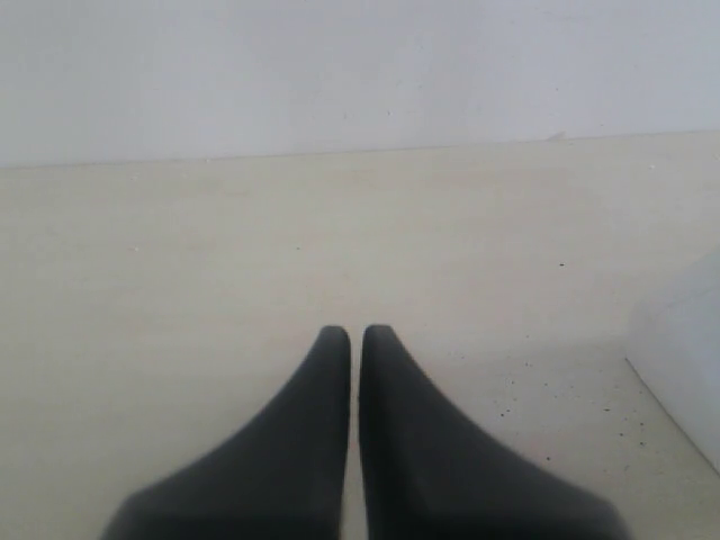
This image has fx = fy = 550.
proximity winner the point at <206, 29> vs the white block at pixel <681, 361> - The white block at pixel <681, 361>
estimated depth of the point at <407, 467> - 2.5 inches
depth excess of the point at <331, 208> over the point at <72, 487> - 9.8 inches
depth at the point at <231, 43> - 23.0 inches
